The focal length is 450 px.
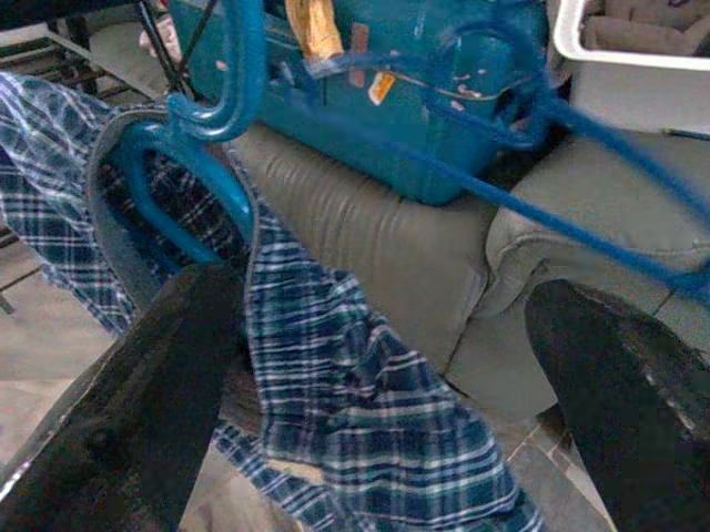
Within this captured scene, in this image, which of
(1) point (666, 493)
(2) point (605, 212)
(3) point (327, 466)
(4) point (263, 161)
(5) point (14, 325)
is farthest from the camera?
(5) point (14, 325)

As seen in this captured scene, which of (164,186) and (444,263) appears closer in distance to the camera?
(164,186)

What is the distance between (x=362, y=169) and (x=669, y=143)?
41.6 cm

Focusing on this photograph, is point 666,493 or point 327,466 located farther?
point 327,466

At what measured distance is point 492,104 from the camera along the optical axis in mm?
538

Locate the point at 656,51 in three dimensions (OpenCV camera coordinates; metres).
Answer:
(0.345, -0.249, 0.515)

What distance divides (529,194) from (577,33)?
0.656 ft

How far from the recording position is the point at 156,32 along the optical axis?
23.78 inches

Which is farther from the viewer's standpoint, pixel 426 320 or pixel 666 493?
pixel 426 320

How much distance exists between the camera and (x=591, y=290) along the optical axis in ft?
0.293

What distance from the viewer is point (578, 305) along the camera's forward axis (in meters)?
0.085

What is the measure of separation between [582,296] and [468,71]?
484 mm

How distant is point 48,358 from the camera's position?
2.931 ft

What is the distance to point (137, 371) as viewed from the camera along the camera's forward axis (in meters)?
0.064

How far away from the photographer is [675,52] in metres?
0.509

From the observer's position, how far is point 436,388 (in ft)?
0.516

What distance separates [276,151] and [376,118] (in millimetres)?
220

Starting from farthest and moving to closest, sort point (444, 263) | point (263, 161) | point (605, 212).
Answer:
1. point (263, 161)
2. point (444, 263)
3. point (605, 212)

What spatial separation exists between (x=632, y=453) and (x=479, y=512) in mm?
103

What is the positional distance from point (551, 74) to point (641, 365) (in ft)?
2.135

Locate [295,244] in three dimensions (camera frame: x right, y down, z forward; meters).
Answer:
(-0.023, -0.007, 0.157)

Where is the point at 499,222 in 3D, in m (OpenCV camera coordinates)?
(0.178, -0.054, 0.568)

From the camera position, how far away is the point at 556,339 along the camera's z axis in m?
0.091
